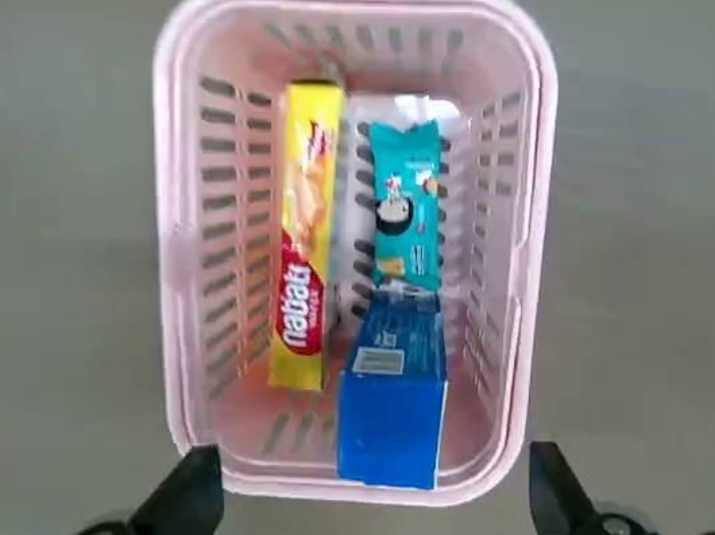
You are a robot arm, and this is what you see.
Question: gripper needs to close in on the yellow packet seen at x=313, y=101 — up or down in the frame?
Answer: Up.

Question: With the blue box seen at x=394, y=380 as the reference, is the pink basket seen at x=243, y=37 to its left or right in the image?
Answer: Left.

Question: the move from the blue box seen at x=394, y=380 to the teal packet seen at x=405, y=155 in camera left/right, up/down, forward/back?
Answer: 0.004 m to the right; 0.135 m up; 0.116 m forward.

